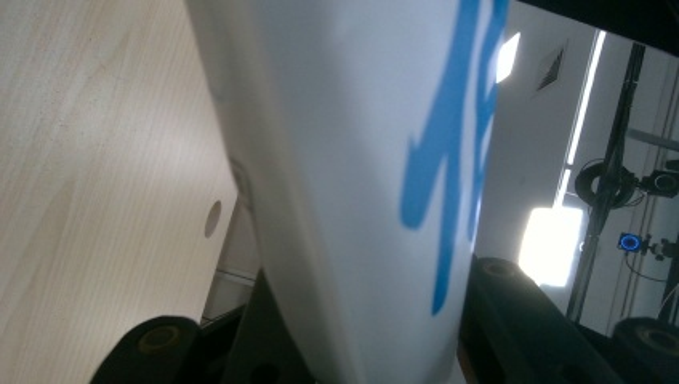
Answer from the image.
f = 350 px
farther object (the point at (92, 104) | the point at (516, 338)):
the point at (92, 104)
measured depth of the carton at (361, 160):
5.0 cm
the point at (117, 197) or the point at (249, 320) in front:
the point at (249, 320)
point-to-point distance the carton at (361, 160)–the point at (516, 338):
4.3 cm
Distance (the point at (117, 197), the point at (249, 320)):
22.6 cm
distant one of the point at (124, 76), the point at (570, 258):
the point at (570, 258)
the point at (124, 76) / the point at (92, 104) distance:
3.0 cm
